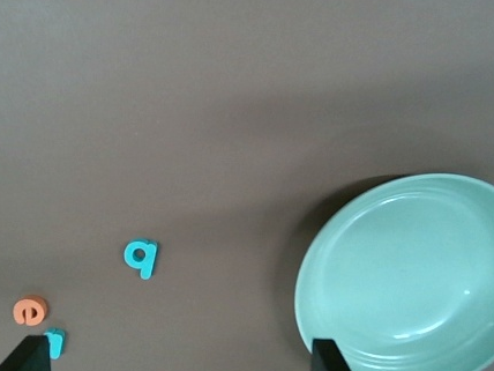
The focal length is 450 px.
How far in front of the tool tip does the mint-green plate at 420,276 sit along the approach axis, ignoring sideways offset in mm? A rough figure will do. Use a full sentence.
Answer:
The approach-axis offset between the TCP and the mint-green plate at 420,276 is 205 millimetres.
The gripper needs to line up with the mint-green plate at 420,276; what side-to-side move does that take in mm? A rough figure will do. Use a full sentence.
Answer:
The left/right gap between the gripper fingers and the mint-green plate at 420,276 measures 186 millimetres to the right.
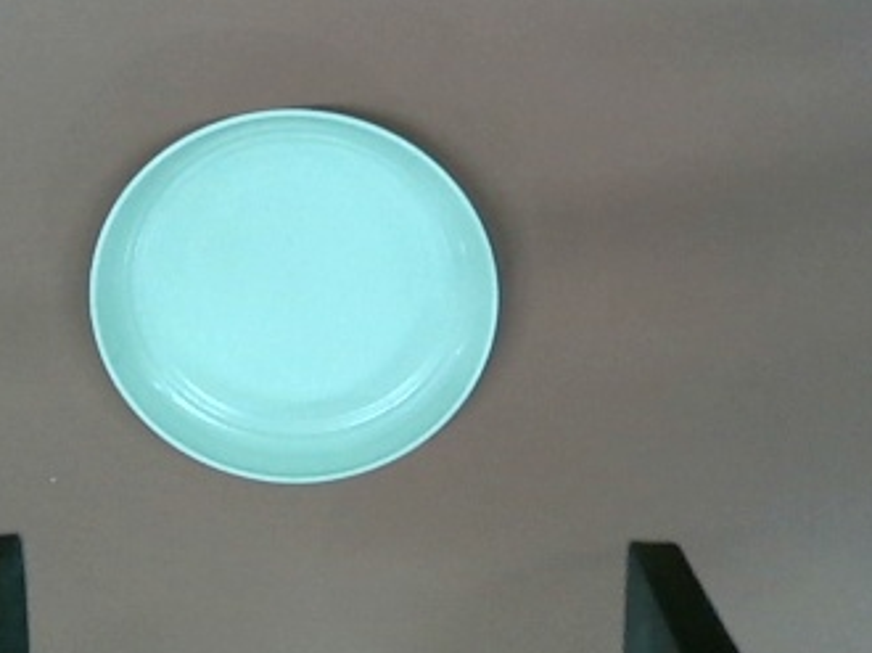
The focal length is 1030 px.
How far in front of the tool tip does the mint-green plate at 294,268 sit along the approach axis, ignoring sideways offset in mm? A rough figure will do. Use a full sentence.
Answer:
The approach-axis offset between the TCP and the mint-green plate at 294,268 is 353 millimetres.
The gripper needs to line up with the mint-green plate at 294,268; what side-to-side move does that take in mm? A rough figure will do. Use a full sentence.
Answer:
The left/right gap between the gripper fingers and the mint-green plate at 294,268 measures 40 millimetres to the left.
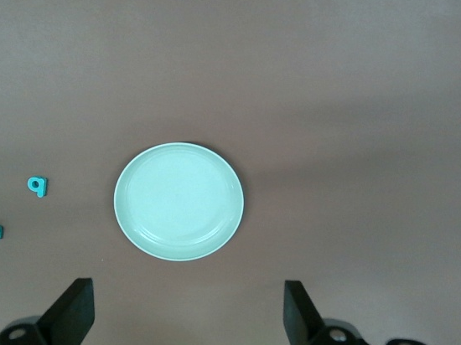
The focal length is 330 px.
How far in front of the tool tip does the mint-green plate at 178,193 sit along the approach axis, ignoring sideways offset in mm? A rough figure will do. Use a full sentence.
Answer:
The approach-axis offset between the TCP and the mint-green plate at 178,193 is 353 millimetres.
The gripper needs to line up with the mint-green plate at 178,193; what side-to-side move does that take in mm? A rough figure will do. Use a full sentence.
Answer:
The left/right gap between the gripper fingers and the mint-green plate at 178,193 measures 40 millimetres to the left.
